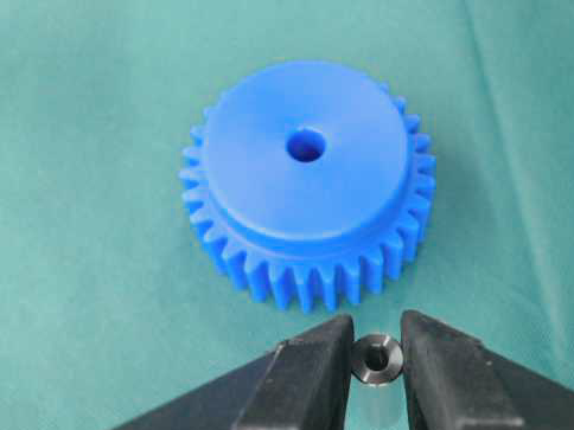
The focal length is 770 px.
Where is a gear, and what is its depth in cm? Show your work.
Position in the image: (306, 177)
Edge pixels: (200, 241), (418, 132)
Apparent size = √((418 − 200)² + (241 − 132)²) = 244 px
Actual size ≈ 8.3 cm
Distance = focal length × actual size / apparent size = 770 × 8.3 / 244 = 26.2 cm
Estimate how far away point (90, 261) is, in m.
0.281
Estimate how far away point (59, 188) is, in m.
0.289
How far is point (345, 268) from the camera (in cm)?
25.7
